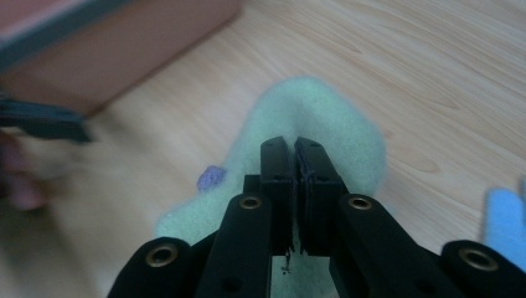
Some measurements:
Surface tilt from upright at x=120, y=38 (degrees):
6°
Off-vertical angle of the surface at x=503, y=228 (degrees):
75°
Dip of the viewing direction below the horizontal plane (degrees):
62°
